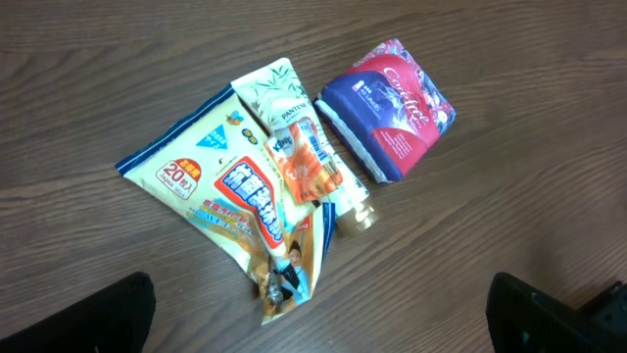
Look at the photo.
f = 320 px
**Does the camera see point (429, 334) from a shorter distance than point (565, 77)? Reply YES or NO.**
YES

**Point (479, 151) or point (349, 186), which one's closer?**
Point (349, 186)

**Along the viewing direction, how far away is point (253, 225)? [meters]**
About 0.292 m

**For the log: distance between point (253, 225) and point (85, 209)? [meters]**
About 0.155 m

